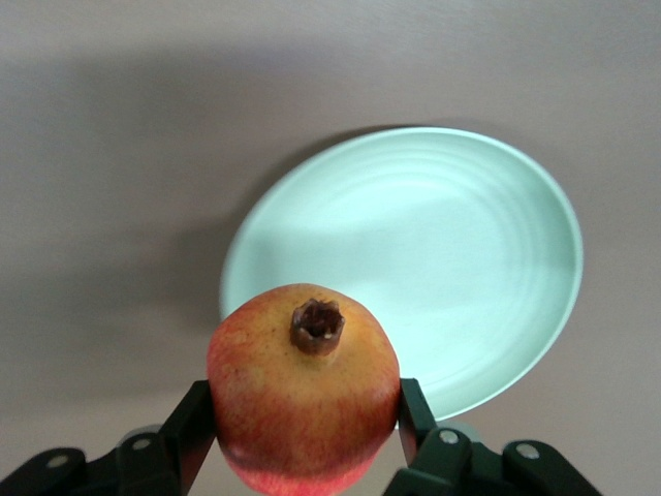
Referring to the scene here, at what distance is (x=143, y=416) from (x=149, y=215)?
170 millimetres

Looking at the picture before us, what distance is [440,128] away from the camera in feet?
0.664

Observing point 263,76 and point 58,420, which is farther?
point 58,420

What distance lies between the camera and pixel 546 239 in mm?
245

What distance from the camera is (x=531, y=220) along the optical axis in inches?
9.47

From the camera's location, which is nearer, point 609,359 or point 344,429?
point 344,429

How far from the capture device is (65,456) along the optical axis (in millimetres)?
103

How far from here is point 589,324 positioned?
0.300 meters

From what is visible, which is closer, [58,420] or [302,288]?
[302,288]

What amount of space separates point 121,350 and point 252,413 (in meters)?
0.201

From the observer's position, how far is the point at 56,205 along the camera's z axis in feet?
0.739

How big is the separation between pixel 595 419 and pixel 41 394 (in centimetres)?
45.0

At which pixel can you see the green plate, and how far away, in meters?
(434, 248), 0.253 meters

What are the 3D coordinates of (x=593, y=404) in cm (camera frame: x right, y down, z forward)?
(22.5, 13.4, 34.2)

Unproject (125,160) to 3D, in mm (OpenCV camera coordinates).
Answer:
(-114, -49, 217)

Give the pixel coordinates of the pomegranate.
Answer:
[303,386]

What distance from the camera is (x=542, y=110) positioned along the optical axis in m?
0.223

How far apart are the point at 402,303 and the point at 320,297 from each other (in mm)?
138

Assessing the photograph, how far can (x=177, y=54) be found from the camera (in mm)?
196
